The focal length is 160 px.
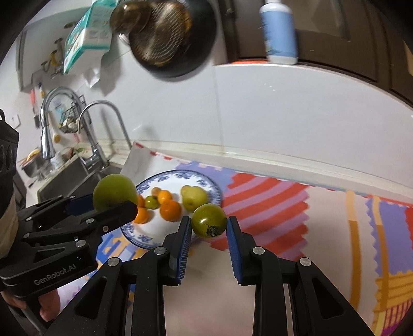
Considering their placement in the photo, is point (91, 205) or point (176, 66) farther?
point (176, 66)

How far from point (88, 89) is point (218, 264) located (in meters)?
0.77

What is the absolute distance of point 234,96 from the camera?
28.3 centimetres

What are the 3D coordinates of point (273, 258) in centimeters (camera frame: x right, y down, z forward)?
(3.4, 4.2, 7.1)

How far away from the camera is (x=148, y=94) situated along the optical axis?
0.36 meters

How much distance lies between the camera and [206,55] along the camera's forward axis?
240 millimetres

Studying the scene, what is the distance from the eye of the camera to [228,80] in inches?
10.43

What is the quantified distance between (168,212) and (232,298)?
176mm

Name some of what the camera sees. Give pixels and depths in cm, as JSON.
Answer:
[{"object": "yellow-green pear", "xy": [194, 198], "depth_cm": 27.7}, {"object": "small green tomato", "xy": [209, 222], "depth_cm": 11.3}, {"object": "colourful foam mat", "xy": [284, 206], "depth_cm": 28.0}]

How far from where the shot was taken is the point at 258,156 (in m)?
0.34

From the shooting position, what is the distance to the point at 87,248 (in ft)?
0.22

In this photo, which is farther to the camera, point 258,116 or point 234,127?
point 234,127

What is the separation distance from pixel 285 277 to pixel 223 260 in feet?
0.56

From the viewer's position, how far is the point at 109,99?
0.44 metres

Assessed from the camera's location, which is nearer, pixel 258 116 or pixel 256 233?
pixel 256 233

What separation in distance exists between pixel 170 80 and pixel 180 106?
0.07 meters

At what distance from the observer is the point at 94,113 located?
21.06 inches

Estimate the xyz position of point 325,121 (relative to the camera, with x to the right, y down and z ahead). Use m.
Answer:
(0.217, -0.105, 0.224)
